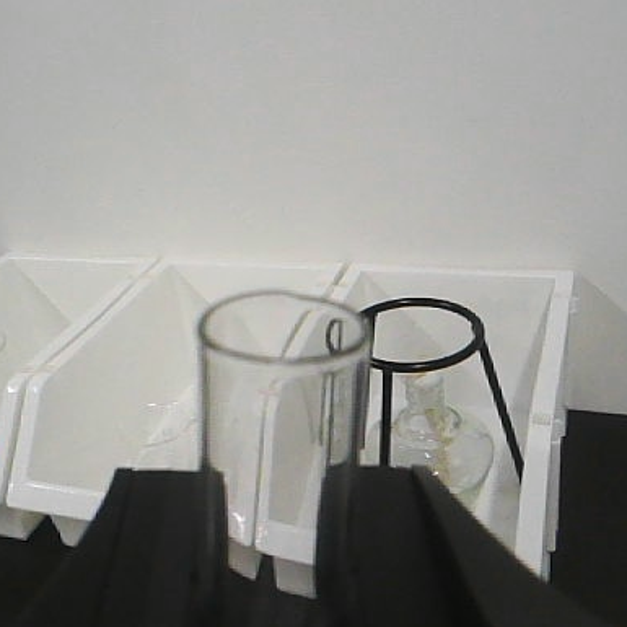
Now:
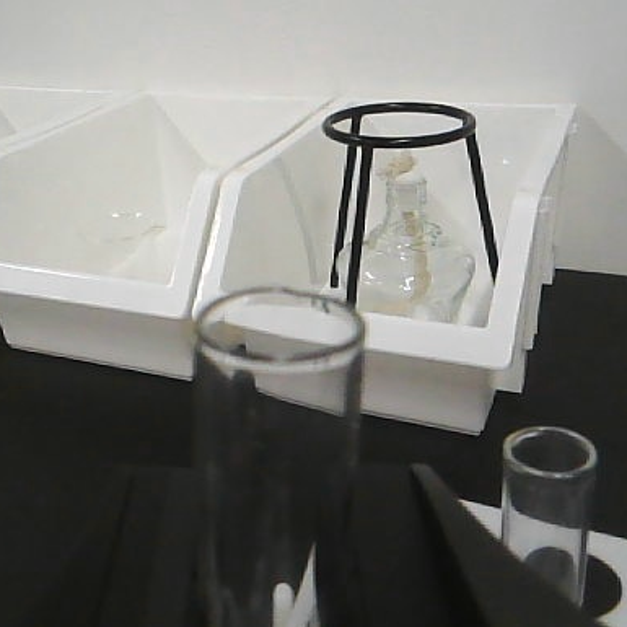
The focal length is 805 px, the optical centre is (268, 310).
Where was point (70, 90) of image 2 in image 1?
[93, 259]
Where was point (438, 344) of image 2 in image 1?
hidden
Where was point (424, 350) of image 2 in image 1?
hidden
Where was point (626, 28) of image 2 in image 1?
[613, 207]
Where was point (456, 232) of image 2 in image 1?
[473, 410]
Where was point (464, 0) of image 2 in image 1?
[460, 184]
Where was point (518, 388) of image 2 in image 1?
[547, 575]
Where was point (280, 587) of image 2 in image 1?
out of view
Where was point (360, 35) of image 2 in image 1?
[364, 212]
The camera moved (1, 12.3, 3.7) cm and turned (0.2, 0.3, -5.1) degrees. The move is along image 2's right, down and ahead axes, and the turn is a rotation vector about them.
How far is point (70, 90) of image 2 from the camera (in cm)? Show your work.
Same point in image 1: (93, 259)
Lens distortion: small
Without the rotation = (93, 259) rotated by (-0.2, -0.3, 5.1) degrees = (94, 246)
Shift in y = 246 - 90 = 156 px
Pixels from centre = 246 - 310 = -64 px
Depth = (focal length · move down - pixels from centre · move ahead) / shift = (805 · 12.3 - (-64) · 3.7) / 156 = (9901.5 - (-236.8)) / 156 = 10138.3 / 156 = 65.0 cm
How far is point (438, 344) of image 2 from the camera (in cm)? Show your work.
Same point in image 1: hidden, so can't triangulate
Depth ≈ 35.5 cm
